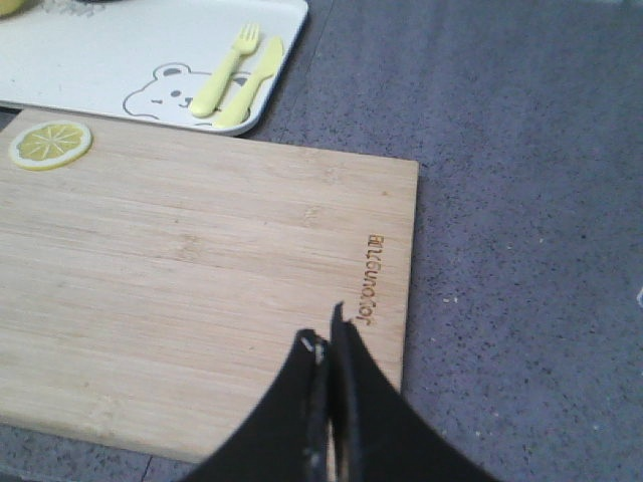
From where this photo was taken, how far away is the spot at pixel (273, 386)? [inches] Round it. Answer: 3 in.
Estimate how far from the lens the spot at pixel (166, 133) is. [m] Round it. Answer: 0.40 m.
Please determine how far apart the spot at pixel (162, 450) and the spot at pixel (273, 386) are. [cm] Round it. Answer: 18 cm.
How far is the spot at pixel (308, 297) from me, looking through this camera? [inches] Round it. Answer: 12 in.
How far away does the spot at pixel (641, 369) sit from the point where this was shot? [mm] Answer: 286 mm.
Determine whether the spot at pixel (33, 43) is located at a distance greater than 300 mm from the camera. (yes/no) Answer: Yes.
